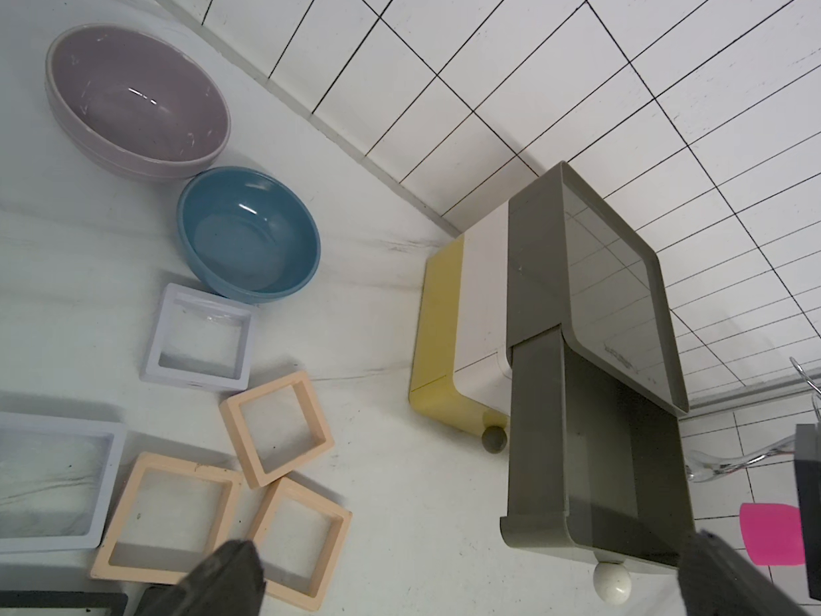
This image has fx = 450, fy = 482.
**Question:** With the picture turned half a revolution, where would the gripper lie relative to the white knob, right or left?
**Answer:** Right

**Question:** Which sideways error, right or left from the camera's view, does the white knob have when the gripper is the reference?
**Answer:** Right

**Question:** Which half of a non-mirrored copy of this photo contains the lilac bowl at 137,103, right or left?
**Answer:** Left

